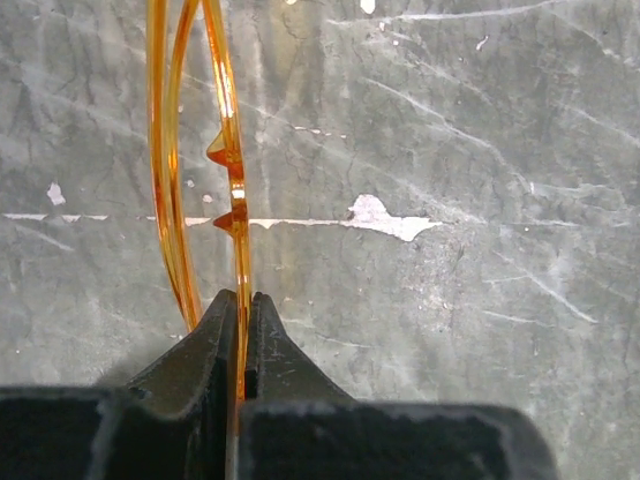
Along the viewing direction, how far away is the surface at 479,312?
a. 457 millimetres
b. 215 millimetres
b.

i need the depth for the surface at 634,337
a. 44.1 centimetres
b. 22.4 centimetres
b.

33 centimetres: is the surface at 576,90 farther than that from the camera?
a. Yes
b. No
b.

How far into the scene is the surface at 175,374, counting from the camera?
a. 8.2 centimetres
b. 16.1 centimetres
a.

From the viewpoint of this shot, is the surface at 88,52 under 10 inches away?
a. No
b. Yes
b.

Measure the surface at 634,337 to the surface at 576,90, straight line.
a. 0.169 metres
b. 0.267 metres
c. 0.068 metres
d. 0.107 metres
d.

